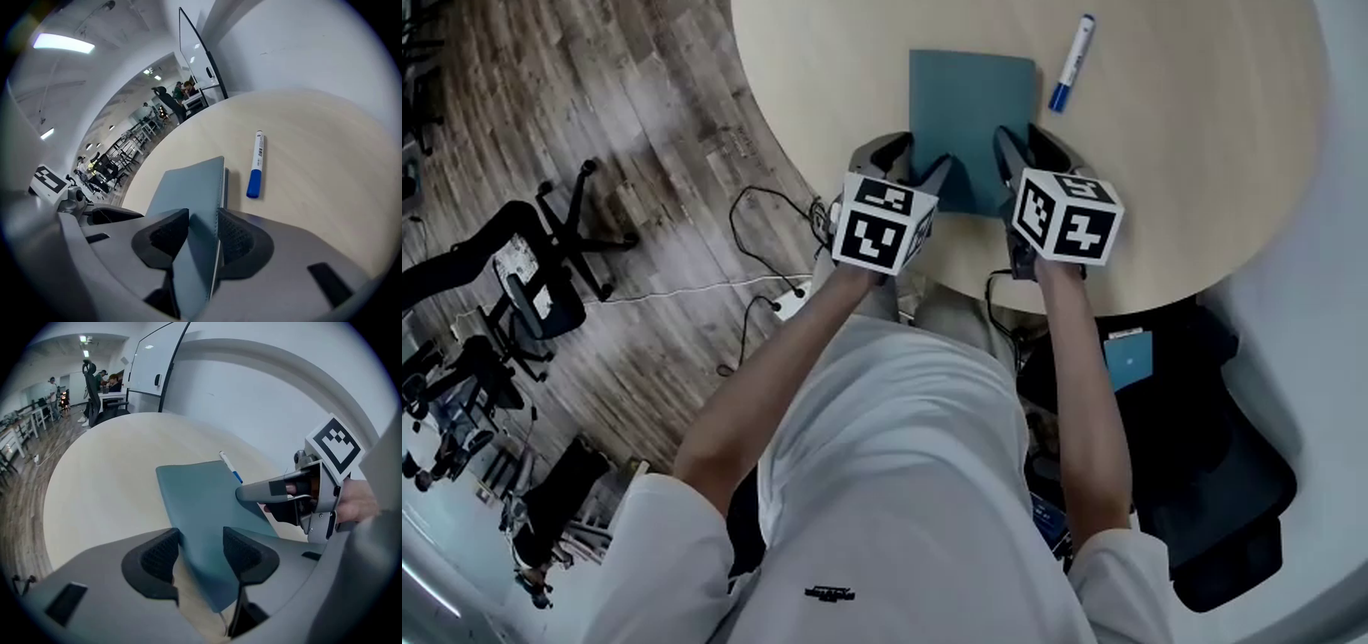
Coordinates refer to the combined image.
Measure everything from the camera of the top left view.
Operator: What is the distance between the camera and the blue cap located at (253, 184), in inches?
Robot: 4.7 inches
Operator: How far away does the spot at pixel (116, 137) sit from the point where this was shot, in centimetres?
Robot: 406.7 centimetres
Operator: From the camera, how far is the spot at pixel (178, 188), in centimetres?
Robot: 14.7 centimetres
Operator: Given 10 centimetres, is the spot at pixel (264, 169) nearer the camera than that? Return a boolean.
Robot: false
